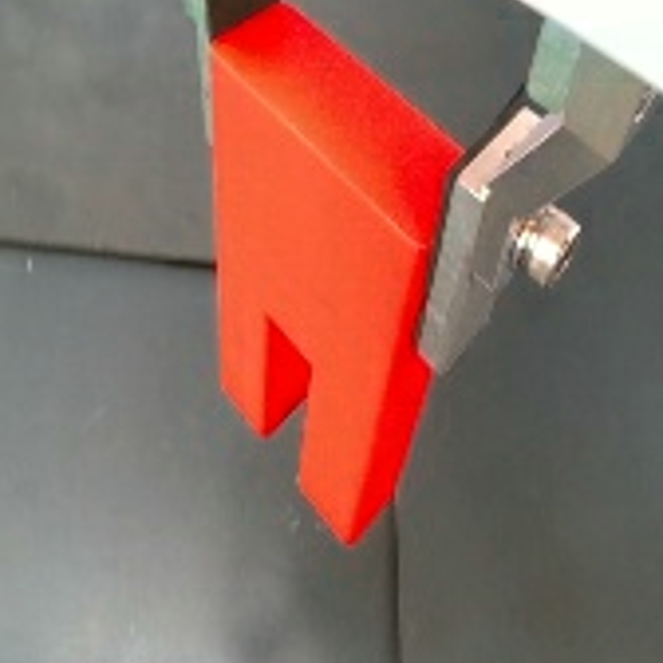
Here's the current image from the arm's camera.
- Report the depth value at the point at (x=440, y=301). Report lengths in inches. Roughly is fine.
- Close to 5 in.
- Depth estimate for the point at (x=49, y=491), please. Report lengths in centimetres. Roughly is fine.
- 33 cm.
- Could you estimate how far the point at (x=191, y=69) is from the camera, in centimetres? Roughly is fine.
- 39 cm from the camera.
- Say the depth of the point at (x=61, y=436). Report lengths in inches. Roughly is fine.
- About 14 in.
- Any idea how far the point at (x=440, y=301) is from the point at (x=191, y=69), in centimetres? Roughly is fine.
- I'd say 31 cm.
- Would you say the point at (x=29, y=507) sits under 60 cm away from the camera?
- yes
